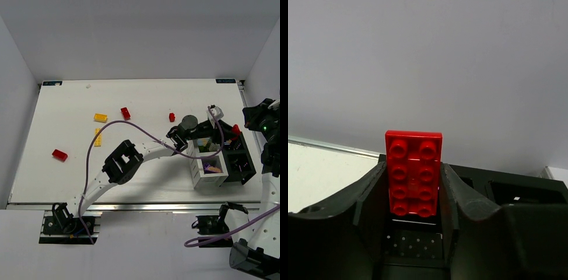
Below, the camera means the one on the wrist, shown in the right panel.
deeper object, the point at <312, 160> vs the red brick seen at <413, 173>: point at <312, 160>
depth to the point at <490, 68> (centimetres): 34.1
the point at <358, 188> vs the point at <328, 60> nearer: point at <358, 188>
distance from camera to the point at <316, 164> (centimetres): 34.4
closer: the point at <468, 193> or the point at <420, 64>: point at <468, 193>
